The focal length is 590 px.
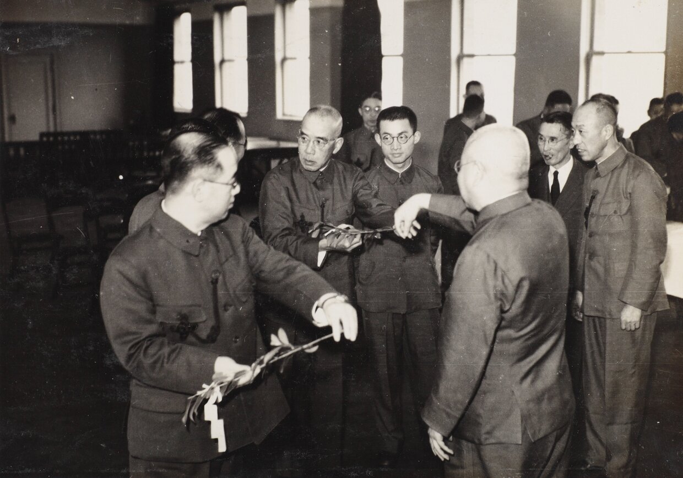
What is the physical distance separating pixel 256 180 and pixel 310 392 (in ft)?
15.9

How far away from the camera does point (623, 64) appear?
6137mm

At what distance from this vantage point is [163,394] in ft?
6.03

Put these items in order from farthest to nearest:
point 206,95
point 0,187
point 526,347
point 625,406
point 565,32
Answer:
point 206,95 > point 565,32 > point 0,187 > point 625,406 > point 526,347

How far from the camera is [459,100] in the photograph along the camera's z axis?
7.42 metres

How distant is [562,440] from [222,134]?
5.96 feet

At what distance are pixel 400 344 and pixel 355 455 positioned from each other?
0.61 meters

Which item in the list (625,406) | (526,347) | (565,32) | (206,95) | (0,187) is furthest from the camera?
(206,95)

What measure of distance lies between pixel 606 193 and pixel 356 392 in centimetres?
188

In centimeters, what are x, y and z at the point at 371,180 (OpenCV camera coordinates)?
(17, -33, 326)

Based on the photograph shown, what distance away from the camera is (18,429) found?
3197 millimetres

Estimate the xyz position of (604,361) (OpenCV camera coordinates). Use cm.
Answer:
(128, 59, 285)

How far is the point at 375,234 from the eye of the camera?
313 cm

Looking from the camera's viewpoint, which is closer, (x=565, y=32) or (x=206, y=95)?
(x=565, y=32)

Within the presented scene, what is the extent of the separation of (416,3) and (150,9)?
3333mm

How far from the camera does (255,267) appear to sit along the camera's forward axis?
2.05m

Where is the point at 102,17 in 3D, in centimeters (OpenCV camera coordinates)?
(-334, -309, 818)

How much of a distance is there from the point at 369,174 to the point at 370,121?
2259 millimetres

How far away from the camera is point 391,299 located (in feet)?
10.1

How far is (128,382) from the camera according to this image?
3576mm

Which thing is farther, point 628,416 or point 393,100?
point 393,100

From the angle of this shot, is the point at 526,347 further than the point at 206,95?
No

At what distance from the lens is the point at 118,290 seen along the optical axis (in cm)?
170
